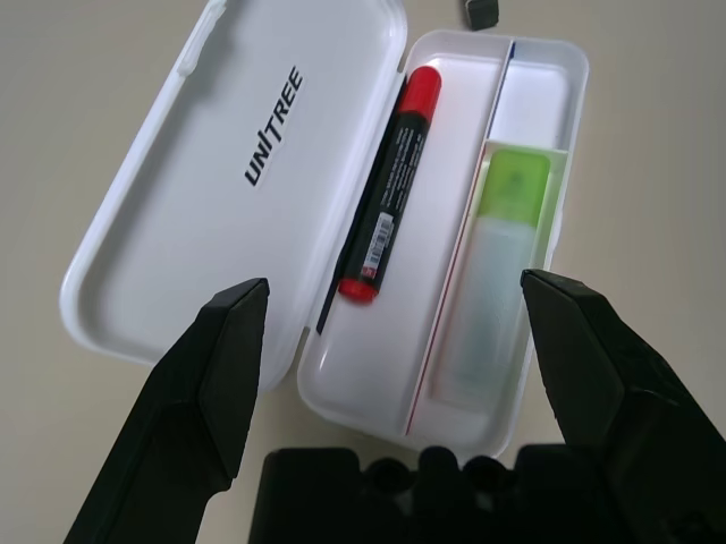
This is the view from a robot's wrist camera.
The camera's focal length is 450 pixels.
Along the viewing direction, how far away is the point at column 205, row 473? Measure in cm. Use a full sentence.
The range from the camera to the point at column 205, row 473 is 8.6cm.
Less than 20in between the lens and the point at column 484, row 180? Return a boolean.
True
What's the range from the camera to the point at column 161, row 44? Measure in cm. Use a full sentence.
The point at column 161, row 44 is at a depth of 27.9cm.
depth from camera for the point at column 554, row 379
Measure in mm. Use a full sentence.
The camera sees the point at column 554, row 379 at a depth of 101mm.
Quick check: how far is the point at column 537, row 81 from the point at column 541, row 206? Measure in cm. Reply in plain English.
Straight-line distance, the point at column 537, row 81 to the point at column 541, row 206: 7.3cm.
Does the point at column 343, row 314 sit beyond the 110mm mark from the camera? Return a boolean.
True
